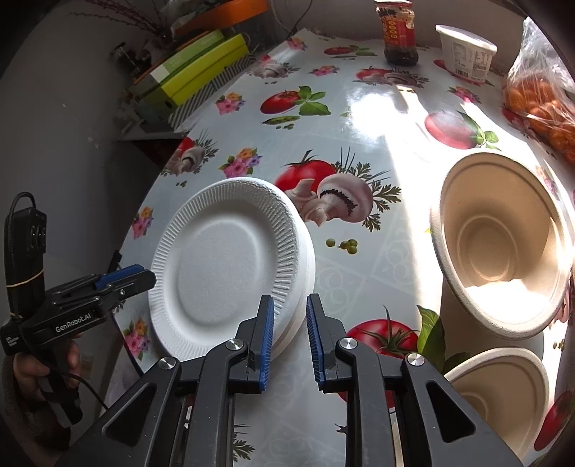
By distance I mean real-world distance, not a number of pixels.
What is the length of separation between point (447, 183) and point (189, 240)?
23.1 cm

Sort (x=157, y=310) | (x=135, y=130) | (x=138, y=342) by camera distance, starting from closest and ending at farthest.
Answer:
1. (x=157, y=310)
2. (x=138, y=342)
3. (x=135, y=130)

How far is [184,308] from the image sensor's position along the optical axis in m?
0.184

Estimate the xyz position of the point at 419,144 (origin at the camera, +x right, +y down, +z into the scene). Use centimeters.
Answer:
(13.9, -10.4, 18.4)

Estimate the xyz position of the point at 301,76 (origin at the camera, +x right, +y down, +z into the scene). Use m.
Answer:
(0.027, -0.308, 0.320)

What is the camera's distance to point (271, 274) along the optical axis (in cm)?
15.8

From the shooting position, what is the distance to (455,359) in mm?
106

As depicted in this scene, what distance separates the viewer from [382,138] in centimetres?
20.1

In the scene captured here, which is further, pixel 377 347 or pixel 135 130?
pixel 135 130

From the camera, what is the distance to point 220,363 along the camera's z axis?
6.6 cm

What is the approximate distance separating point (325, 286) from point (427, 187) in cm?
12.6

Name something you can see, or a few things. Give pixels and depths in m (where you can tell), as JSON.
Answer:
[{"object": "red-labelled jar", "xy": [397, 34]}, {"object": "white tub", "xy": [465, 51]}, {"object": "table", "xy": [359, 272], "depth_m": 0.159}, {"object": "large tan bowl", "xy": [503, 244]}]

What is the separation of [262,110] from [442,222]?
30.4 centimetres

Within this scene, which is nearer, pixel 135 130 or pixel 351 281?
pixel 351 281

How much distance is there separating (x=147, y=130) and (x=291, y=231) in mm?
625

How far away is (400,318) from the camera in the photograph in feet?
0.443

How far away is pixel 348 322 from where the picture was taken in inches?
5.80

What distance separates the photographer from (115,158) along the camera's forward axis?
0.750m
